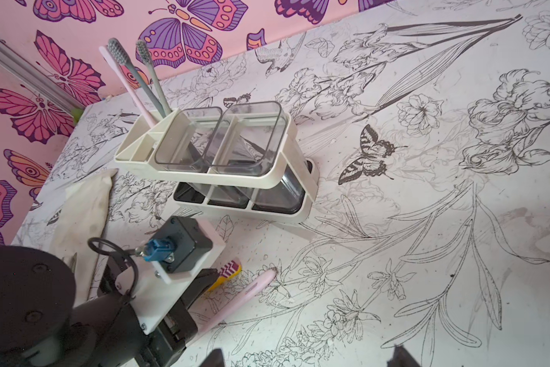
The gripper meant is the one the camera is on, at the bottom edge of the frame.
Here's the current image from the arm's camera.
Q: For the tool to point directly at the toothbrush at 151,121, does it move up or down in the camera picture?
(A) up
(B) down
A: (A) up
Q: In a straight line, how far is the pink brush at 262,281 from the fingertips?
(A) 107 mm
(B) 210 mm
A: (B) 210 mm
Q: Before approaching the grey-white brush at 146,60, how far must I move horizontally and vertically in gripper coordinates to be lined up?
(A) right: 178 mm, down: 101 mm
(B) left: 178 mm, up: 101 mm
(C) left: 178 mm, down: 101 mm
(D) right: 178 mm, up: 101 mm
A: (B) left: 178 mm, up: 101 mm
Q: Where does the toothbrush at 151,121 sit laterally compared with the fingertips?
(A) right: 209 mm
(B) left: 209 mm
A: (B) left: 209 mm
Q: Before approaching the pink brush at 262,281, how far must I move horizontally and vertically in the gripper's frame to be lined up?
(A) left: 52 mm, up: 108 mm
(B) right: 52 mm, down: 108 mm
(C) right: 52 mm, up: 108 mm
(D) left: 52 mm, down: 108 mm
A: (D) left: 52 mm, down: 108 mm
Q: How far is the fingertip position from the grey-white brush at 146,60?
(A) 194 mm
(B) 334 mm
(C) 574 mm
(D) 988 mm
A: (B) 334 mm
